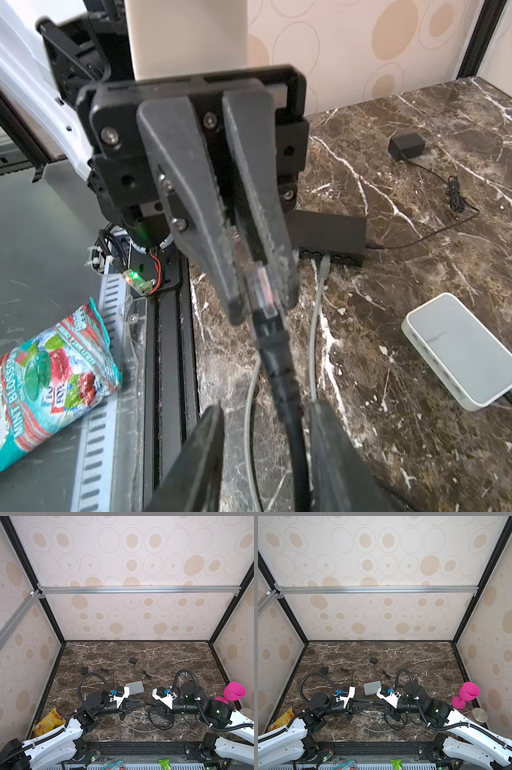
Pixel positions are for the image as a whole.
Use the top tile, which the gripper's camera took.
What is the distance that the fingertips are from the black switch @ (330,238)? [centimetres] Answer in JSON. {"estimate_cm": 32.7}
